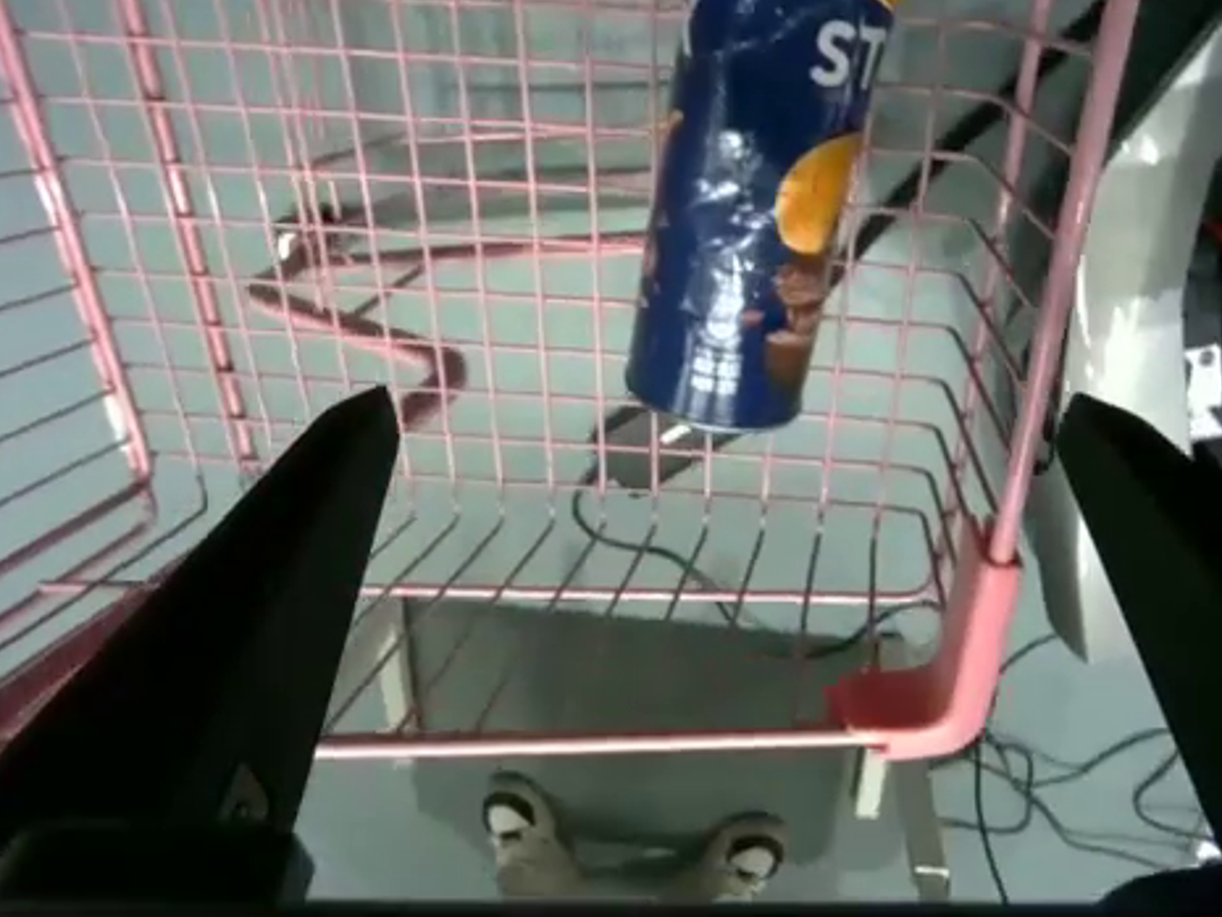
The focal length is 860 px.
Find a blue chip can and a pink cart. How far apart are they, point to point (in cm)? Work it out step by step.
Blue chip can: pixel (750, 208), depth ≈ 25.9 cm
Pink cart: pixel (984, 629), depth ≈ 23.9 cm
Offset in the image plane ≈ 13.9 cm
Depth offset = 25.9 − 23.9 = 2.0 cm
Straight-line distance = √(offset in the image plane² + depth offset²) = √(13.9² + 2.0²) = 14.0 cm
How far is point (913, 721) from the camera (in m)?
0.264
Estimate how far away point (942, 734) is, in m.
0.259
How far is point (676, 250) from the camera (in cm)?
27.2
